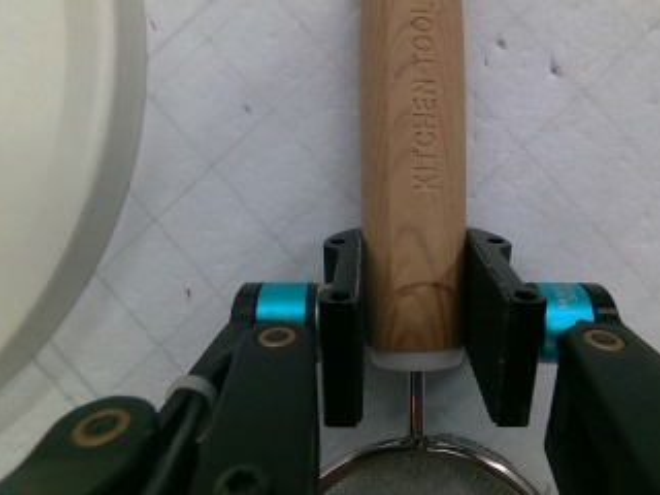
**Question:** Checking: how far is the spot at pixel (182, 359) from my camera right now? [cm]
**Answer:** About 11.4 centimeters.

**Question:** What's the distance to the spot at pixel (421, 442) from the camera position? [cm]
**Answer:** About 9.1 centimeters.

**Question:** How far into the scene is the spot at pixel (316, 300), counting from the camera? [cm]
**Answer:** About 7.5 centimeters.

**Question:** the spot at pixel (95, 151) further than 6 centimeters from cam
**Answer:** Yes.

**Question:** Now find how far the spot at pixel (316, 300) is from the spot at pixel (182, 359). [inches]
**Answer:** About 2.2 inches.

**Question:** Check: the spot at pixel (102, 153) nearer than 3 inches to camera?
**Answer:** No.

